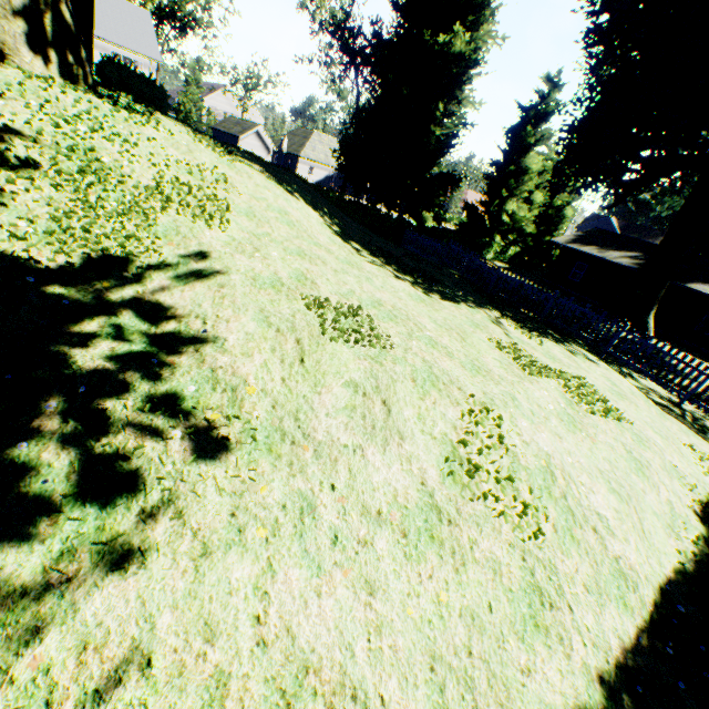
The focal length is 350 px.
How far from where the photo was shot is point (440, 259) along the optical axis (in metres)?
19.9

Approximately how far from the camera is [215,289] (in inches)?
200

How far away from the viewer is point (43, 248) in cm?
464

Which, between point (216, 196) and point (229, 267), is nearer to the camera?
point (229, 267)

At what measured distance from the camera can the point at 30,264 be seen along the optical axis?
14.4 ft

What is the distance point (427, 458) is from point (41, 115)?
8.80 metres

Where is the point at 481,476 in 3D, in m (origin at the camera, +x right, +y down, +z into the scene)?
(1.56, 1.50, 4.36)

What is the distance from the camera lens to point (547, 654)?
3.67 meters

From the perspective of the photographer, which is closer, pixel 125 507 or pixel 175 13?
pixel 125 507

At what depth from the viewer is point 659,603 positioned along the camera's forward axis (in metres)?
4.89

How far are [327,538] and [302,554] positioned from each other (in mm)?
275

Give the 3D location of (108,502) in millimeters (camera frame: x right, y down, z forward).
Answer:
(-2029, 1217, 2918)

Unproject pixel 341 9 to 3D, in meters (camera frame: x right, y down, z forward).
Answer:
(-0.99, -26.89, 27.62)

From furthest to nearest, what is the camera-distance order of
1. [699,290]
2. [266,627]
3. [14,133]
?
[699,290]
[14,133]
[266,627]

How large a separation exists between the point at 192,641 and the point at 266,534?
849mm

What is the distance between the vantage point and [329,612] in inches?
120

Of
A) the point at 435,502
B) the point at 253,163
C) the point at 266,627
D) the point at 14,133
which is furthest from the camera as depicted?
the point at 253,163

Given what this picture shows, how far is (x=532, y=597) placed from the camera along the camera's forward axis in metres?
3.95

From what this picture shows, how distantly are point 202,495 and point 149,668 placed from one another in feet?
3.79

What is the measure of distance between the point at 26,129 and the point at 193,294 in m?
4.33

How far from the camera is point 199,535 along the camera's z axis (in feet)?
9.74

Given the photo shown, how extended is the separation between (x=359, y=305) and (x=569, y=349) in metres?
8.20

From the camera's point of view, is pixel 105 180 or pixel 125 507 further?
pixel 105 180
